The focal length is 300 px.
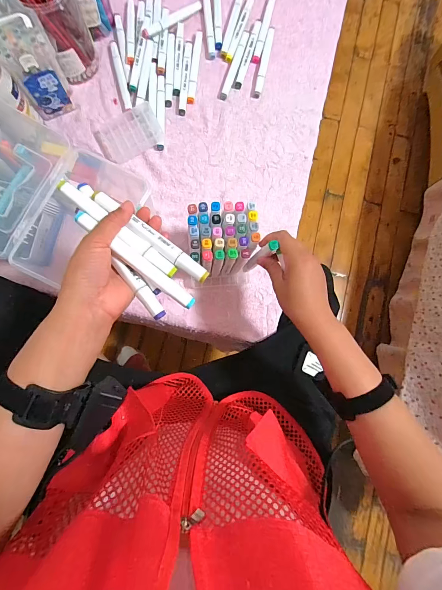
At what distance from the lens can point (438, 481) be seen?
0.303 m

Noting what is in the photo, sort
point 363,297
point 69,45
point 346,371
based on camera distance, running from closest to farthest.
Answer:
point 346,371, point 69,45, point 363,297

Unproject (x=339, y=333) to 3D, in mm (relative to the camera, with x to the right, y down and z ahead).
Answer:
(146, 48, 366)

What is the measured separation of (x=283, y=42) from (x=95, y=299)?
672 mm

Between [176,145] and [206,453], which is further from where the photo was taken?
[176,145]

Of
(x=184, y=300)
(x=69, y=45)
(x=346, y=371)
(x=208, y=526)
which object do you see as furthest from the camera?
(x=69, y=45)

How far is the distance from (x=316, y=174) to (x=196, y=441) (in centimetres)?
106.7

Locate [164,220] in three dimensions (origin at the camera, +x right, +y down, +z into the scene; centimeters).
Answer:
(-10.7, -14.1, 56.5)

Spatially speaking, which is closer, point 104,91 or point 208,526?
point 208,526

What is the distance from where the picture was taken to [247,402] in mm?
478

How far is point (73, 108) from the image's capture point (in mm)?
578

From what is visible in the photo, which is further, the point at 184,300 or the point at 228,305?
the point at 228,305

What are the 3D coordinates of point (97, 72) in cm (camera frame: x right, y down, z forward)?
(-24.6, -44.2, 59.1)

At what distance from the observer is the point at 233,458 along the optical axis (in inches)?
12.41

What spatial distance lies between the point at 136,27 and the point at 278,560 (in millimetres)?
835

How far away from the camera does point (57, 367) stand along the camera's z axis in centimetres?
27.5

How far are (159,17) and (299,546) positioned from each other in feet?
2.777

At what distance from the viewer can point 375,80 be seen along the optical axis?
117.5 centimetres

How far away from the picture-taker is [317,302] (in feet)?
1.228

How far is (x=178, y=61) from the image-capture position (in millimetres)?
591

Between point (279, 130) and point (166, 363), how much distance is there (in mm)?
756

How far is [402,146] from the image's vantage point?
1.155 m

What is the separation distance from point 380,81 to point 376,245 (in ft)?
2.169
